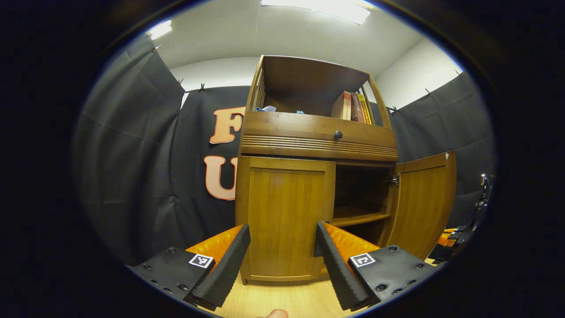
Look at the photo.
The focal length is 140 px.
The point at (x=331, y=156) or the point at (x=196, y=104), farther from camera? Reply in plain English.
From the camera's viewpoint, the farther of the point at (x=331, y=156) and the point at (x=196, y=104) is the point at (x=196, y=104).
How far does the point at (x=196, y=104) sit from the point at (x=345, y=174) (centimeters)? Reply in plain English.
The vector from the point at (x=345, y=174) to the point at (x=196, y=104) has a length of 127.0cm.
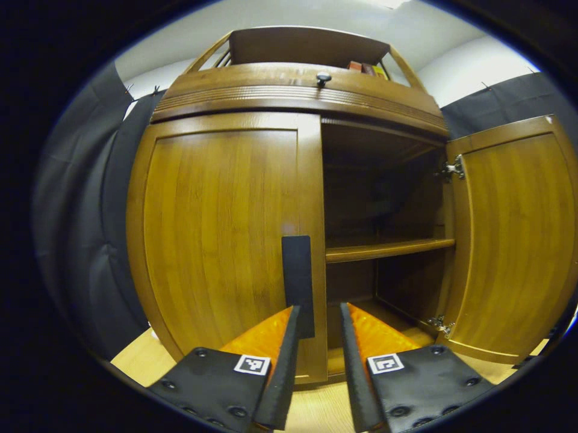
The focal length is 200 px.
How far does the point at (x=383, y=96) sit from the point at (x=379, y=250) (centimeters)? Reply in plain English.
The vector from the point at (x=379, y=250) to the point at (x=383, y=96) has a length of 31.7cm.
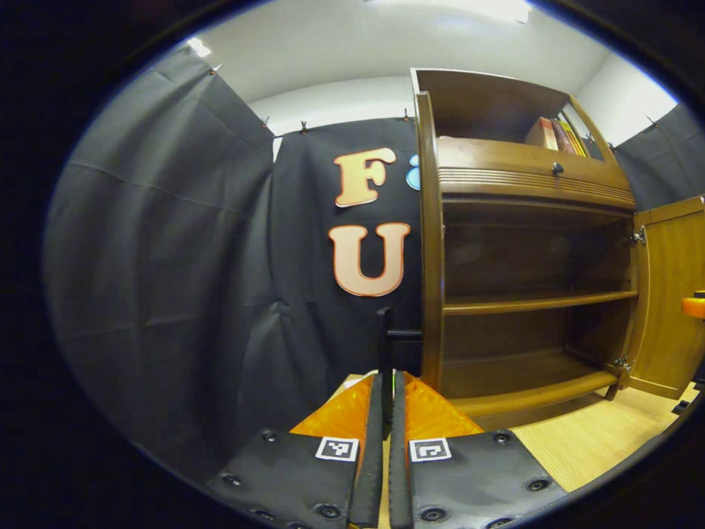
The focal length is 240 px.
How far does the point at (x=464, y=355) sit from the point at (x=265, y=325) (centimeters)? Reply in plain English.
The vector from the point at (x=265, y=325) to the point at (x=464, y=355) has a length of 76.1cm.
